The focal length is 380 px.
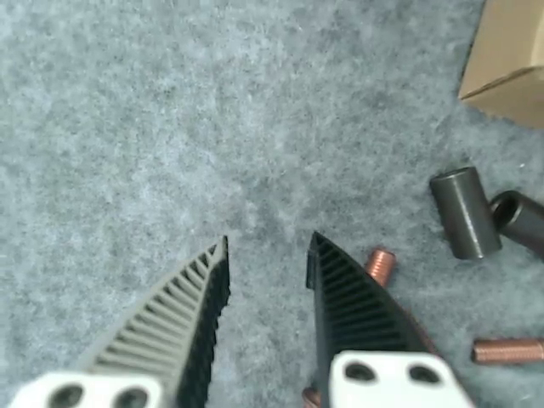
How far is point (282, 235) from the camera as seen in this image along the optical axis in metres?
0.150

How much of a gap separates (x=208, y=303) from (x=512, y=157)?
0.443ft

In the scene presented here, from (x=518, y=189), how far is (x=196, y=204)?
130 millimetres

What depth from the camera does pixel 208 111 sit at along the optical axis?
0.148 metres

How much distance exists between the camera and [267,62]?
0.147 metres

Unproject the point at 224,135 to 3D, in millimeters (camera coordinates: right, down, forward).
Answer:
(-18, -28, 148)

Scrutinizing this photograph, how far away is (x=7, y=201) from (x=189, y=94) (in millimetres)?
82

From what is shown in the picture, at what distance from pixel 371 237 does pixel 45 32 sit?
14.8 centimetres

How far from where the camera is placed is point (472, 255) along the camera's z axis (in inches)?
5.64

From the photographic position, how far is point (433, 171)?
153 millimetres

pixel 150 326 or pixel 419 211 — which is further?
pixel 419 211

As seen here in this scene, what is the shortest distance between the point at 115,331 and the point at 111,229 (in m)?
0.070

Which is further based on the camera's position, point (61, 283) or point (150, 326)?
point (61, 283)

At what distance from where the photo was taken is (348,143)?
15.0 centimetres

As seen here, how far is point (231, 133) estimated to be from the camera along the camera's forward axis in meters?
0.148

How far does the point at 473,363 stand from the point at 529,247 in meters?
0.052

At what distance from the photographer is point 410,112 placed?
0.152 meters

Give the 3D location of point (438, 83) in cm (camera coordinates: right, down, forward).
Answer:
(6.6, -4.9, 15.3)

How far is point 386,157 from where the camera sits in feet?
0.496

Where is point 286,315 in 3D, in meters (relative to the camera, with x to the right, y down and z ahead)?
(0.006, 0.043, 0.152)

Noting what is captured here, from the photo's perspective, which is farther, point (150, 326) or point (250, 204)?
point (250, 204)
